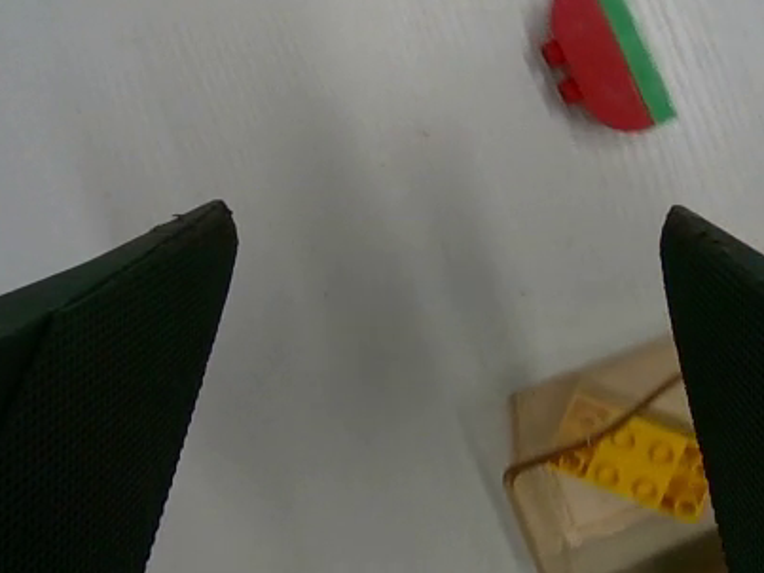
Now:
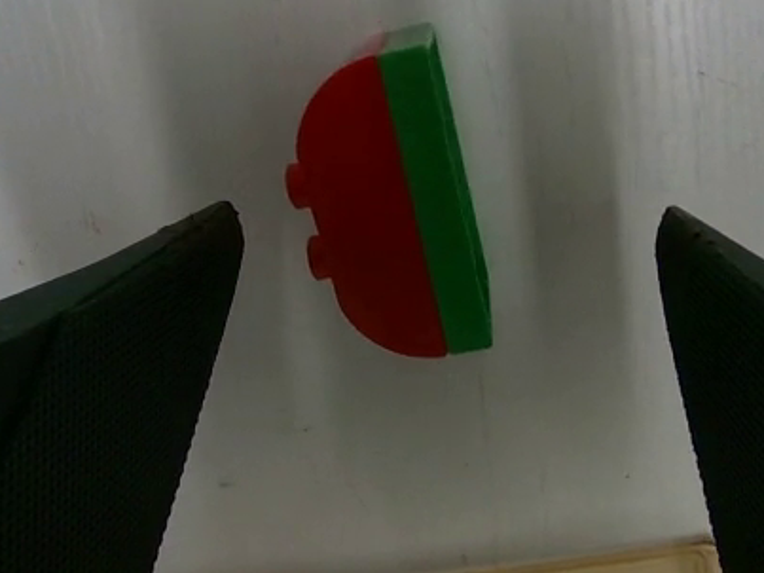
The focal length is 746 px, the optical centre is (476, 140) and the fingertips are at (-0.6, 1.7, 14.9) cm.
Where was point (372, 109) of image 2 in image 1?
out of view
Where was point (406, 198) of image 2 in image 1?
[613, 41]
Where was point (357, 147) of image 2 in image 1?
[582, 20]
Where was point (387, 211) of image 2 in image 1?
[604, 52]
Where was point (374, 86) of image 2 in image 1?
out of view
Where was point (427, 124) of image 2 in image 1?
out of view
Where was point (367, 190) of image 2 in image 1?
[591, 43]
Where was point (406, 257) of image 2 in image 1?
[620, 74]
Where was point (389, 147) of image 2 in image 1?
[600, 15]
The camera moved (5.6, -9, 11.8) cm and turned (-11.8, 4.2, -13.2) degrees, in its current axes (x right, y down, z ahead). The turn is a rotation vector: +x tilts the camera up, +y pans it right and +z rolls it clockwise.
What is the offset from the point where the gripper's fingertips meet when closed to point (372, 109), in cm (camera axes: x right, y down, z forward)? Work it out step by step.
Match in image 1: out of view, so can't triangulate
Depth ≈ 13.6 cm
Right of the camera = (x - centre x) · depth / focal length = (372 - 476) · 13.6 / 746 = -1.9 cm
Down from the camera = (y - centre y) · depth / focal length = (109 - 140) · 13.6 / 746 = -0.6 cm
From the fingertips = (right, down, depth) - fingertips = (-1.9, -0.6, 13.6) - (-0.6, 1.7, 14.9) = (-1.3, -2.3, -1.3) cm
Between the fingers? no
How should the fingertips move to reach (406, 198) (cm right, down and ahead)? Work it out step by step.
Match in image 1: (613, 41)
Lens distortion: small
Corrected for the turn = (613, 41) rotated by (11.8, -4.2, 13.2) degrees = (600, -89)
Disparity in y = -89 - 198 = -287 px
Pixels from centre = -89 - 140 = -229 px
Depth = (focal length · move down - pixels from centre · move ahead) / disparity = (746 · (-9) - (-229) · 11.8) / (-287) = (-6714 - (-2702.2)) / (-287) = -4011.8 / (-287) = 14.0 cm
Right of the camera = (x - centre x) · depth / focal length = (406 - 476) · 14.0 / 746 = -1.3 cm
Down from the camera = (y - centre y) · depth / focal length = (198 - 140) · 14.0 / 746 = 1.1 cm
From the fingertips = (right, down, depth) - fingertips = (-1.3, 1.1, 14.0) - (-0.6, 1.7, 14.9) = (-0.7, -0.6, -0.9) cm
Between the fingers? maybe
